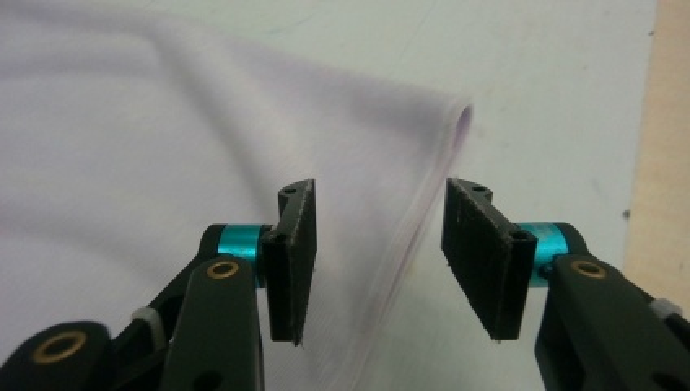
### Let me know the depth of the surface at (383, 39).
The surface at (383, 39) is at a depth of 8.5 in.

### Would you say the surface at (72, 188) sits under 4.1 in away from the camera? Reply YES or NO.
NO

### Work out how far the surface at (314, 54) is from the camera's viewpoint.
The camera sees the surface at (314, 54) at a depth of 8.5 in.

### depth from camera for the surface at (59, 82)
From the viewpoint of this photo, the surface at (59, 82) is 9.0 in away.

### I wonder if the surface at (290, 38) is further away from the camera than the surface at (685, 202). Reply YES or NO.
YES

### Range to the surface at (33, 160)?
The distance from the camera to the surface at (33, 160) is 7.6 in.

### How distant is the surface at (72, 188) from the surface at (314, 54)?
The estimated distance from the surface at (72, 188) to the surface at (314, 54) is 5.9 in.

